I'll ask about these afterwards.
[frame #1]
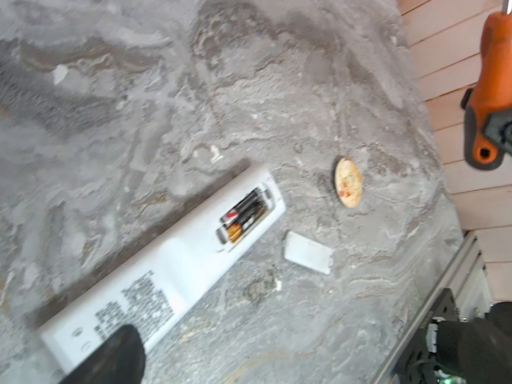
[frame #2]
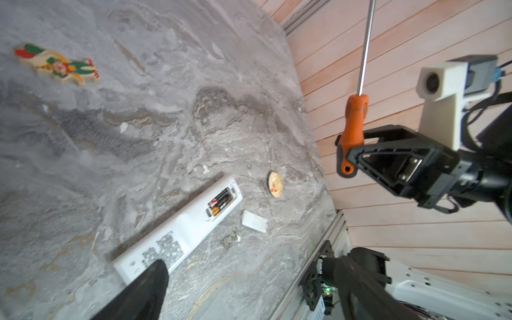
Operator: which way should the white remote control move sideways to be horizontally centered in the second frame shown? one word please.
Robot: Right
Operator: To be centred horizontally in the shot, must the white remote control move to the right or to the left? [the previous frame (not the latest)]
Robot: Right
